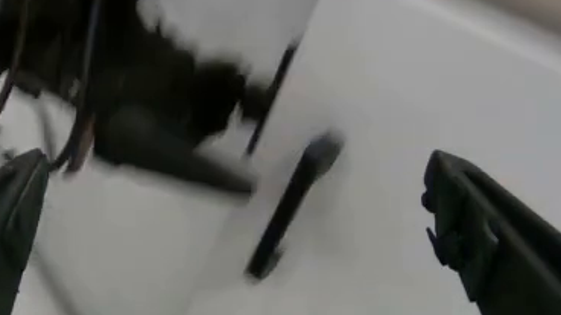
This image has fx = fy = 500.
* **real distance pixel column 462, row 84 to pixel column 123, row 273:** 556 mm
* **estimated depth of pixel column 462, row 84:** 284 mm
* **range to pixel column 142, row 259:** 627 mm
